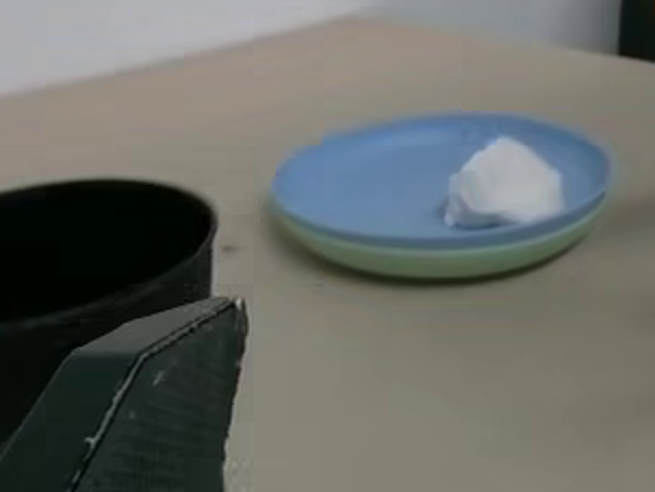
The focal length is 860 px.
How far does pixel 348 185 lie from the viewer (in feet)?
1.581

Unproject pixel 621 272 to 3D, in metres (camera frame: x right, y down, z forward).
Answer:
(0.137, 0.012, 0.384)

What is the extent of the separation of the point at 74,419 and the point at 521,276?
0.336 metres

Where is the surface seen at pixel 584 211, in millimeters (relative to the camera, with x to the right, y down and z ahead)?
(125, -17, 400)

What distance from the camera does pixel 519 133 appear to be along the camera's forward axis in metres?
0.512

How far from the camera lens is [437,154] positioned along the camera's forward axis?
1.698ft

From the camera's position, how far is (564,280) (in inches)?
14.98

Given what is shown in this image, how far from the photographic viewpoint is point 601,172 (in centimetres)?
44.1

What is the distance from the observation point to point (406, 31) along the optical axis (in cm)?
84.0

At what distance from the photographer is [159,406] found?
0.079 m

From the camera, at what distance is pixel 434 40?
80.3 cm

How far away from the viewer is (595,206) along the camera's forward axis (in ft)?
1.334

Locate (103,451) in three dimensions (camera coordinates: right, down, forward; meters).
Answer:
(-0.017, 0.016, 0.069)
